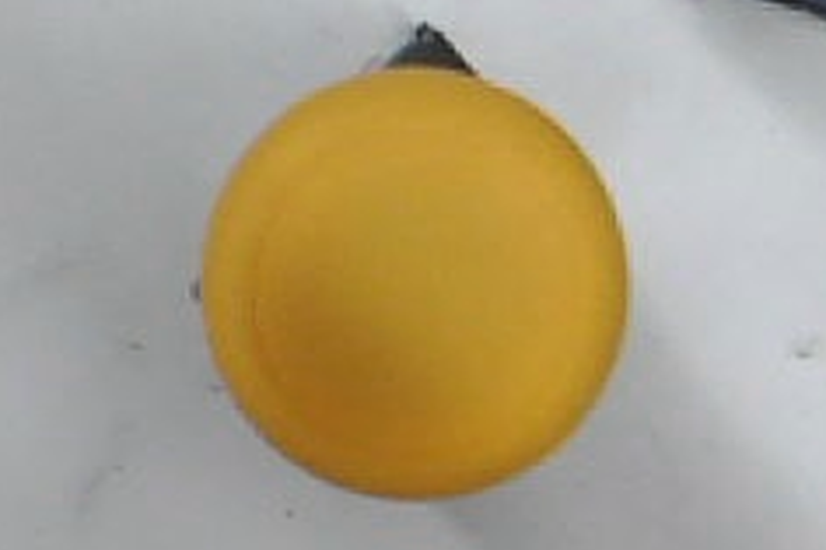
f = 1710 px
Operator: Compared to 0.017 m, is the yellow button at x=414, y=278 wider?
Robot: Yes
